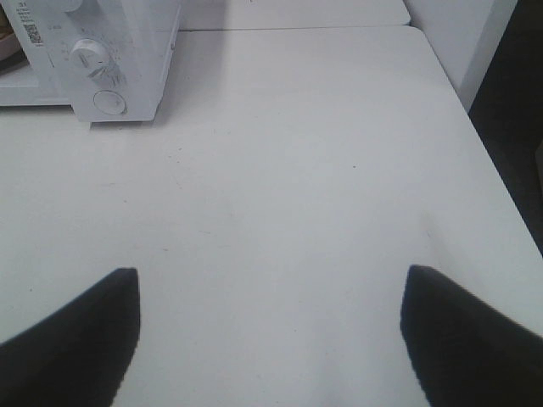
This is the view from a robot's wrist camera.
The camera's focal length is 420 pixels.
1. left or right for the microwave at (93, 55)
Left.
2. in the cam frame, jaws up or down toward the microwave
Up.
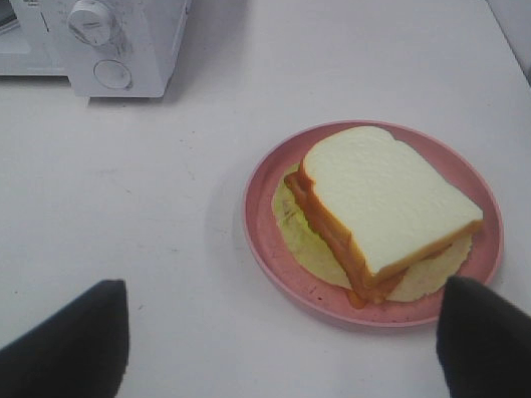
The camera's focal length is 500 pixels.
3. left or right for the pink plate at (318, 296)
Right.
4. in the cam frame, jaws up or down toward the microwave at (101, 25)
Up.
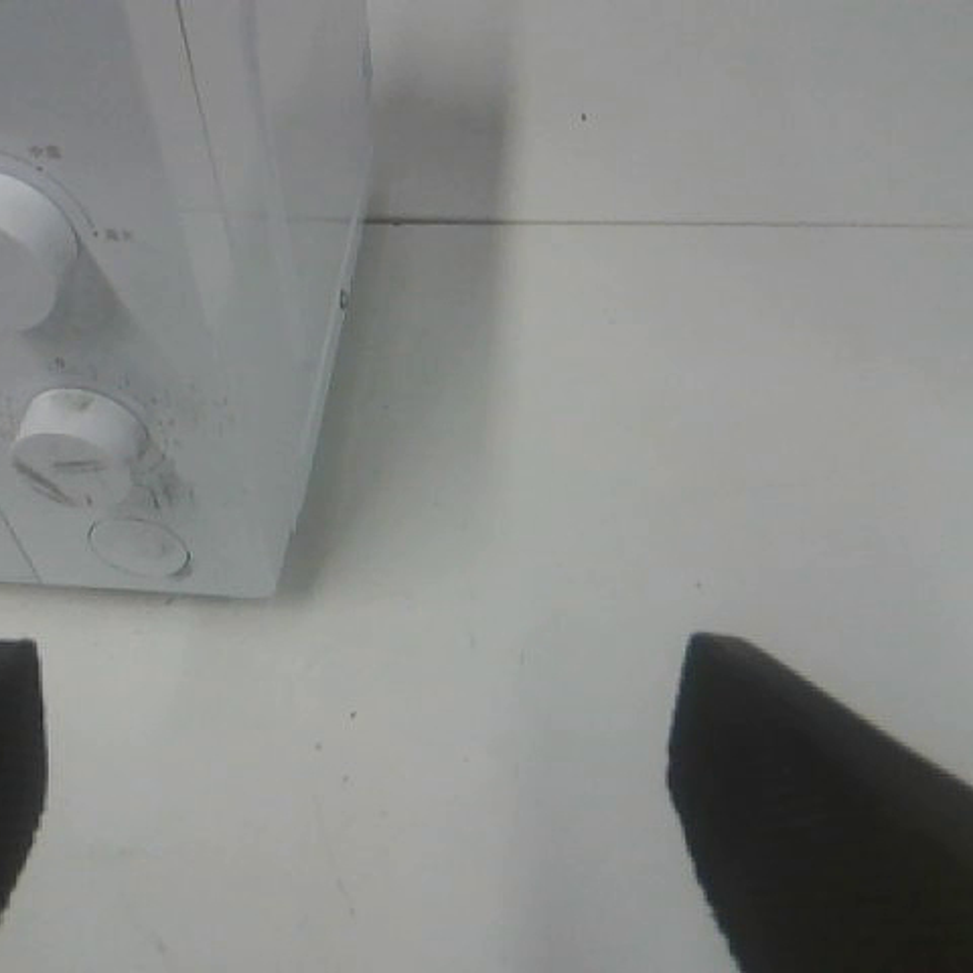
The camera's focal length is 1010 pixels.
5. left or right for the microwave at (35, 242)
Left.
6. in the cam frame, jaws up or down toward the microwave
Up.
